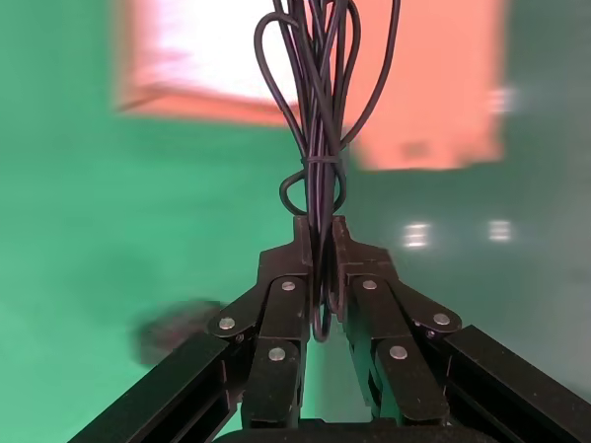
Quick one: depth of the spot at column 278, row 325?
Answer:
9.8 cm.
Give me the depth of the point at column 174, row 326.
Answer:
36.1 cm.
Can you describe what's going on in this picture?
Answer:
A black robotic gripper is pinching a bundle of dark cable above a blurry green surface, with an orange object and a bright white area in the background.
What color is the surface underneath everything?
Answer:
Mostly green
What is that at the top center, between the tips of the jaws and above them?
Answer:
It's a looped bundle of thin, dark cable, tied around the middle.
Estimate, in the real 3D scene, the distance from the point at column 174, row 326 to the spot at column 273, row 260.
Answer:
26.3 cm.
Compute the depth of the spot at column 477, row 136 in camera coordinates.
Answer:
50.2 cm.
